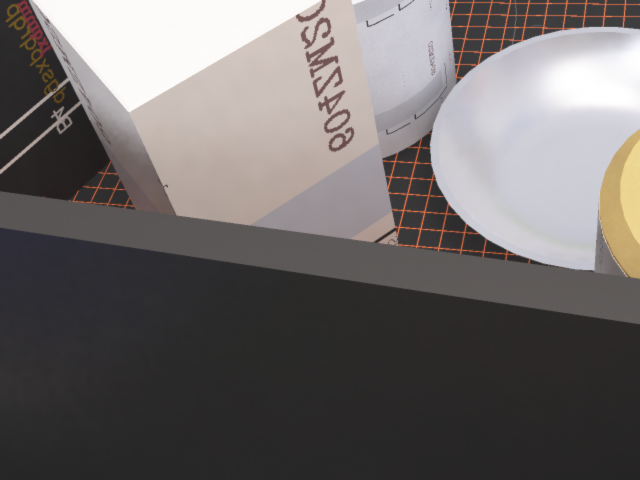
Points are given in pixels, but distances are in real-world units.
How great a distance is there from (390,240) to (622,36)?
0.13 metres

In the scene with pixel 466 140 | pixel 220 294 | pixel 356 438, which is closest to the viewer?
pixel 220 294

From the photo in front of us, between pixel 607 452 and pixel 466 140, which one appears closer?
pixel 607 452

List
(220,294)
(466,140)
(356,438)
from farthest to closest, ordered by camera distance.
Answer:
(466,140), (356,438), (220,294)

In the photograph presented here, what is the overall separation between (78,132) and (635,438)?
11.54 inches

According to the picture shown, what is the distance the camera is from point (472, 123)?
0.37 m

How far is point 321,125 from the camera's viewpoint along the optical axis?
0.898ft

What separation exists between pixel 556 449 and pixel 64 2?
181 mm

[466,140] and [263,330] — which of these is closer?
[263,330]

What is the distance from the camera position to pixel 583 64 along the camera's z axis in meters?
0.38

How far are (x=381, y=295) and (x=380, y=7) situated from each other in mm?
205

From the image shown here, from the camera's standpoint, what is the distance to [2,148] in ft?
1.20

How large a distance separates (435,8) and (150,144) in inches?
5.83

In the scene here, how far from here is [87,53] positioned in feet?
0.81

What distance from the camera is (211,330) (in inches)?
6.53

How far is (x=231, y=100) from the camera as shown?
0.25m

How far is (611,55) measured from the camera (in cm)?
37.5

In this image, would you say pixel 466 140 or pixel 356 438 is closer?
pixel 356 438

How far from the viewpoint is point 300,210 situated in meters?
0.29

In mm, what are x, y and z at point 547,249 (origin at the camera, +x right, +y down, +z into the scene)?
(79, 3, 333)

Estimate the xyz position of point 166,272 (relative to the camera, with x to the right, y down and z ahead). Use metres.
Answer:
(-0.025, 0.005, 0.154)

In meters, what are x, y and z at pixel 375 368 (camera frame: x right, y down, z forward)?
(0.009, 0.021, 0.159)

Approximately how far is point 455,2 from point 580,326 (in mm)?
331
